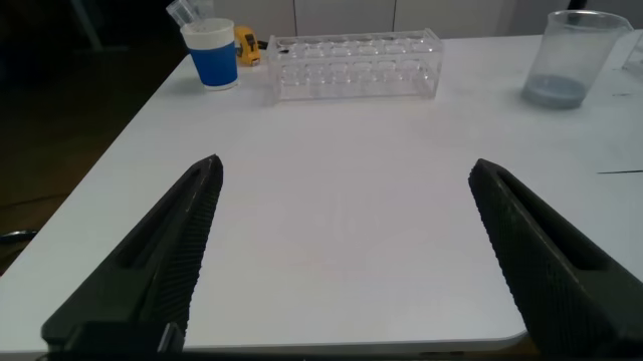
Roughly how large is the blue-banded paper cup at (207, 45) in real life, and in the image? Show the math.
True size: about 10.6 cm
Opposite edges: (206, 19), (211, 89)
Size in the image = sqrt((211 - 206)^2 + (89 - 19)^2) = 70 px
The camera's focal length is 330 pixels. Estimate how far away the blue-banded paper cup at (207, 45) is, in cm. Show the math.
Distance = focal length * true size / size in the image = 330 * 10.6 / 70 = 50.0 cm
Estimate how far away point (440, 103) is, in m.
0.447
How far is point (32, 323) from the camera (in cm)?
23.1
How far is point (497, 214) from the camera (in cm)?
9.9
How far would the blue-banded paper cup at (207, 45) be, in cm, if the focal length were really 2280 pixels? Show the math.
Distance = focal length * true size / size in the image = 2280 * 10.6 / 70 = 345.3 cm
